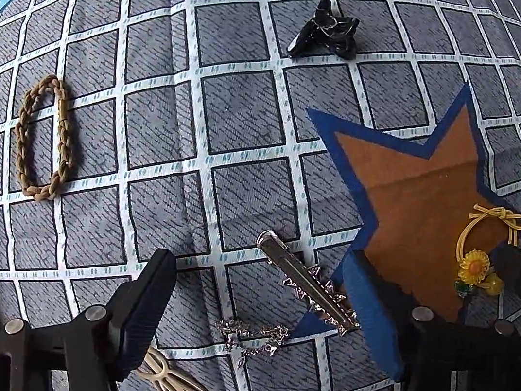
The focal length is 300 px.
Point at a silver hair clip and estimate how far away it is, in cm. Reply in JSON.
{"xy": [324, 298], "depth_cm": 12.4}
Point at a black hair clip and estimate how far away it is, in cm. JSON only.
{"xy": [327, 30], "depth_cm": 12.6}
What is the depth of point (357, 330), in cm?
12.4
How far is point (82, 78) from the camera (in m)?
0.134
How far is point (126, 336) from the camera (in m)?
0.068
